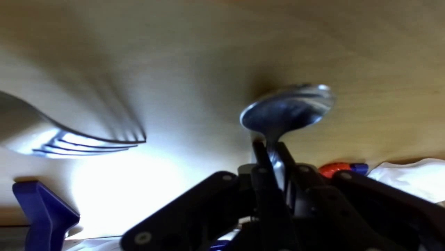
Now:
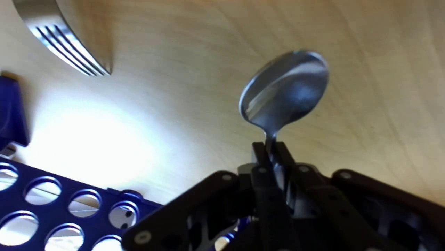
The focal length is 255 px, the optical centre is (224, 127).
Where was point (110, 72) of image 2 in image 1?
[144, 139]
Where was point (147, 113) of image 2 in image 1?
[201, 158]
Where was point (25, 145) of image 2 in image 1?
[78, 220]
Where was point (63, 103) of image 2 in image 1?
[99, 180]
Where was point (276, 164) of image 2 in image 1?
on the gripper
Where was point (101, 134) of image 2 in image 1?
[152, 189]
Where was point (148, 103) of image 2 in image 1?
[201, 149]
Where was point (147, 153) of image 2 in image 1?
hidden
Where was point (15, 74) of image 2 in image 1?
[32, 176]
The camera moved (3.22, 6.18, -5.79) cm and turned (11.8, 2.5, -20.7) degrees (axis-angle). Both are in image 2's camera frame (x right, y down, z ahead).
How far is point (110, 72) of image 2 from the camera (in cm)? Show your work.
Same point in image 1: (144, 139)
Lens distortion: small
Corrected for the turn = (144, 139) rotated by (-11.8, -2.5, 20.7) degrees = (121, 160)
Shift in y = 160 - 72 = 88 px
Pixels from centre = 160 - 127 = 33 px
Depth = (focal length * move down - pixels from centre * move ahead) / shift = (255 * 6.18 - 33 * (-5.79)) / 88 = (1575.9 - (-191.07)) / 88 = 1766.97 / 88 = 20.1 cm
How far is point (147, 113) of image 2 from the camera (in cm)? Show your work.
Same point in image 1: (201, 158)
Lens distortion: small
Corrected for the turn = (201, 158) rotated by (-11.8, -2.5, 20.7) degrees = (169, 200)
Shift in y = 200 - 113 = 87 px
Pixels from centre = 200 - 127 = 73 px
Depth = (focal length * move down - pixels from centre * move ahead) / shift = (255 * 6.18 - 73 * (-5.79)) / 87 = (1575.9 - (-422.67)) / 87 = 1998.57 / 87 = 23.0 cm
